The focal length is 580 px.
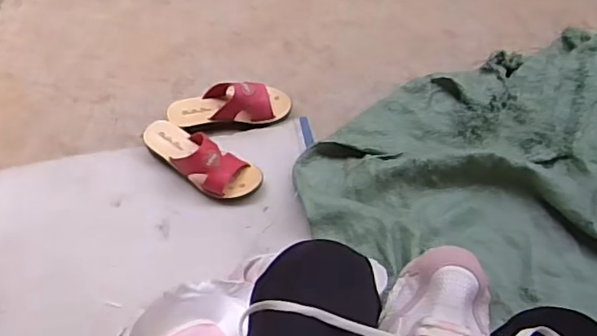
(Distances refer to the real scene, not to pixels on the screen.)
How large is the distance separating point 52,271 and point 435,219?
0.660 metres

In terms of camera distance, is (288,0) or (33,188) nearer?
(33,188)

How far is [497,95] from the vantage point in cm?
112.6

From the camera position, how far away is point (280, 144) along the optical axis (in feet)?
3.557

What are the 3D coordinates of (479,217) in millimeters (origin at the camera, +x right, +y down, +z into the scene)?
(320, 87, 1018)

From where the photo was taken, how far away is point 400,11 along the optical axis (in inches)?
49.32

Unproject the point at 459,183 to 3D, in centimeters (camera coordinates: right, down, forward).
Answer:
(29.1, 2.7, 104.3)

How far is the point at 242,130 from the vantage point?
1.110 metres

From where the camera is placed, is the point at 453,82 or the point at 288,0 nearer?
the point at 453,82

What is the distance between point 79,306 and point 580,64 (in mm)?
1052

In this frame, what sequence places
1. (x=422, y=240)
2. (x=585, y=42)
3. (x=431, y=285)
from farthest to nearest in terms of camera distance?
(x=585, y=42)
(x=422, y=240)
(x=431, y=285)

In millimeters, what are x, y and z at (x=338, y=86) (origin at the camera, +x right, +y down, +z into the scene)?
(80, -165, 1174)

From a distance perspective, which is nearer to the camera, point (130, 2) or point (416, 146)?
point (416, 146)

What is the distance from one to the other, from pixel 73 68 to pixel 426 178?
732 millimetres

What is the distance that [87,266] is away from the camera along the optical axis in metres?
0.952

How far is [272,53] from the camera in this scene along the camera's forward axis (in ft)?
4.093

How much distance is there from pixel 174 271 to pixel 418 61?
26.28 inches

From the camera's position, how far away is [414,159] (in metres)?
1.014

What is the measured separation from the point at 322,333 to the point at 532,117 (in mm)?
818

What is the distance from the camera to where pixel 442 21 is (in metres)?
1.290

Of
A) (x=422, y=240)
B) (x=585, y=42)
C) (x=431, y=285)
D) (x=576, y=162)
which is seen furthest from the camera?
(x=585, y=42)

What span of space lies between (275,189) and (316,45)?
14.78 inches

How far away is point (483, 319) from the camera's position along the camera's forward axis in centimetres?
54.8
